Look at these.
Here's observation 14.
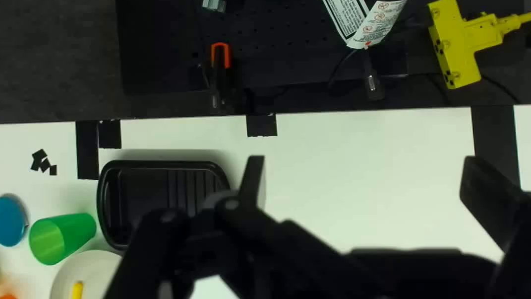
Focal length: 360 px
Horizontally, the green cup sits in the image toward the left.
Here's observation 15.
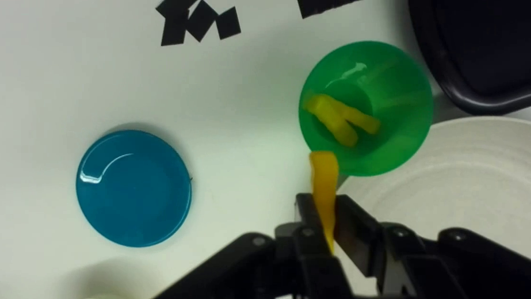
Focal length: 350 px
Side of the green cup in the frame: right.
